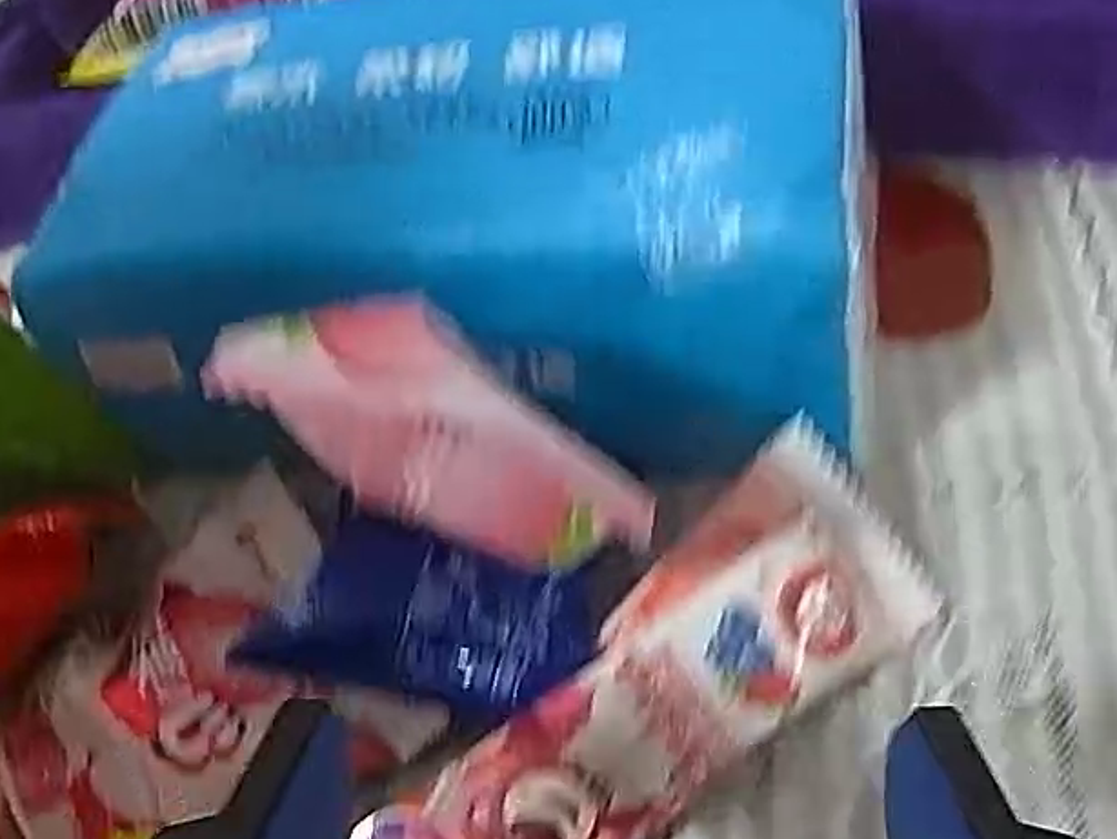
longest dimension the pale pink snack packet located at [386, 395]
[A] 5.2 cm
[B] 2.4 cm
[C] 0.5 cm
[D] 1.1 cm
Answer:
A
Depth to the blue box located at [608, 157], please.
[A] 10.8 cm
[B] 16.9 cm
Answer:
B
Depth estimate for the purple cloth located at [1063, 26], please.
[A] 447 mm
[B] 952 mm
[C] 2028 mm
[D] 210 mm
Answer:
D
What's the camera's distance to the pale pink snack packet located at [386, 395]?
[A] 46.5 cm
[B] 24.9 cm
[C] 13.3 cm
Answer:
C
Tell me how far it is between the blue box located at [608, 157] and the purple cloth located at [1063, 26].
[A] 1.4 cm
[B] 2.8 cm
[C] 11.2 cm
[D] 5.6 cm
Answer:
C
